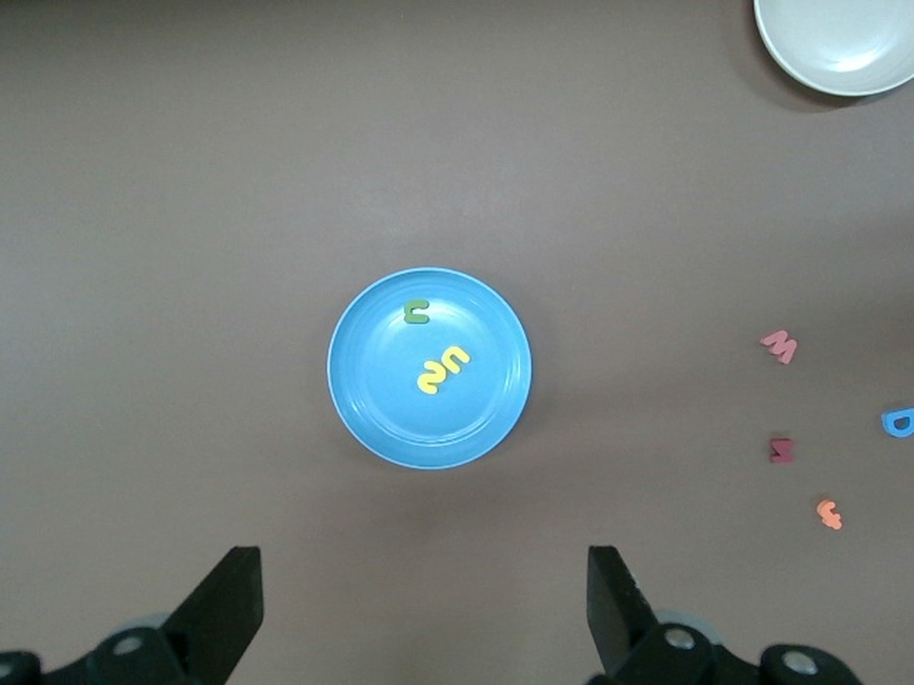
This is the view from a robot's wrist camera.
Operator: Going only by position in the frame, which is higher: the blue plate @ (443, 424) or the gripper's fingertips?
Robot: The blue plate @ (443, 424) is higher in the frame.
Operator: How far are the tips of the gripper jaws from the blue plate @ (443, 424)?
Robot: About 39.3 centimetres straight-line.
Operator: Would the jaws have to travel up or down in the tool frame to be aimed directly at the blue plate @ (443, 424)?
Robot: You'd move down.
